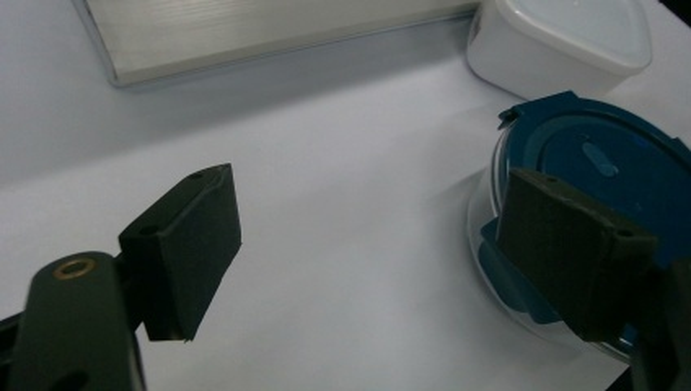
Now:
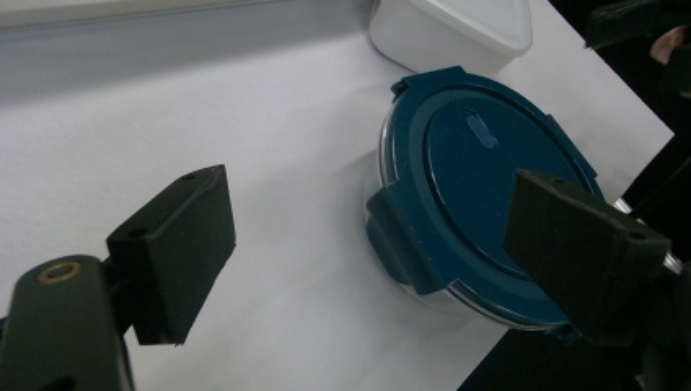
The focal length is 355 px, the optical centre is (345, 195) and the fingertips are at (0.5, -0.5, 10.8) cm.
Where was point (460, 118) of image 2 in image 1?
[575, 144]
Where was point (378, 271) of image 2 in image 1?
[484, 294]
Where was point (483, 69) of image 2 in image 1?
[591, 89]
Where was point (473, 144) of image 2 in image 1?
[590, 172]
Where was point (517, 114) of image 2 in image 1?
[639, 140]
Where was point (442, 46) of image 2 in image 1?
[546, 68]
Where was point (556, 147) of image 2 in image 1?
[687, 174]
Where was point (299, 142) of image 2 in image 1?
[402, 167]
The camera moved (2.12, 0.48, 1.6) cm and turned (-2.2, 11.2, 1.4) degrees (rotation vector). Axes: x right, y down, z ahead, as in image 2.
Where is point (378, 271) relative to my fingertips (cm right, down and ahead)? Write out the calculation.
Match in image 1: (484, 294)
Lens distortion: small
Without the rotation = (484, 294) rotated by (2.2, -11.2, -1.4) degrees = (410, 272)
Disparity in x = 410 - 378 = 32 px
Pixels from centre = 410 - 345 = 65 px
Depth = (focal length * move right - pixels from centre * move ahead) / disparity = (355 * 2.12 - 65 * 1.6) / 32 = (752.6 - 104) / 32 = 648.6 / 32 = 20.3 cm
Right of the camera = (x - centre x) * depth / focal length = (378 - 345) * 20.3 / 355 = 1.9 cm
Down from the camera = (y - centre y) * depth / focal length = (271 - 195) * 20.3 / 355 = 4.3 cm
Offset = (right, down, depth) - fingertips = (1.9, 4.3, 20.3) - (0.5, -0.5, 10.8) = (1.4, 4.8, 9.5) cm
Between the fingers? no
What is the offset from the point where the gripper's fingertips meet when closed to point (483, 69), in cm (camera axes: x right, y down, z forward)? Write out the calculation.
Match in image 1: (591, 89)
Lens distortion: small, but the point shifts too little to triangulate reliably
Depth by eye ~ 28.4 cm
Right of the camera = (x - centre x) * depth / focal length = (483 - 345) * 28.4 / 355 = 11.0 cm
Down from the camera = (y - centre y) * depth / focal length = (69 - 195) * 28.4 / 355 = -10.1 cm
Offset = (right, down, depth) - fingertips = (11.0, -10.1, 28.4) - (0.5, -0.5, 10.8) = (10.5, -9.6, 17.6) cm
Between the fingers? no
